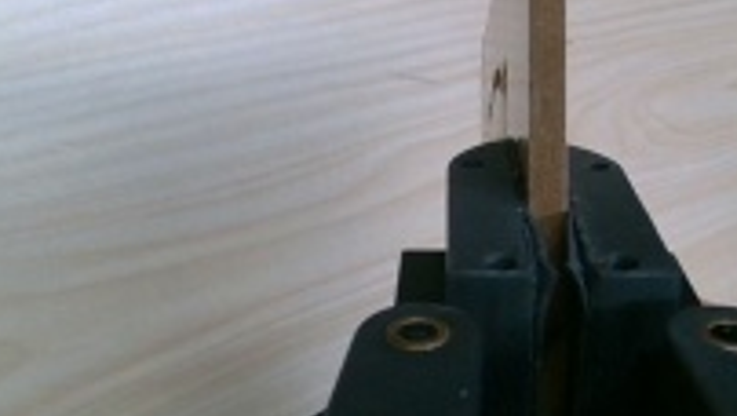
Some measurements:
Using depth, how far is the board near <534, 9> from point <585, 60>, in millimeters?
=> 298
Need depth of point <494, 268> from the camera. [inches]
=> 3.3
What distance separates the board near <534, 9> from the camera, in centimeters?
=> 8.9
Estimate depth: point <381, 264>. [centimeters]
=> 29.6
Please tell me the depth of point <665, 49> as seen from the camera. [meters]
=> 0.398
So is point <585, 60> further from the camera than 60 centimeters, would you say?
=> No.
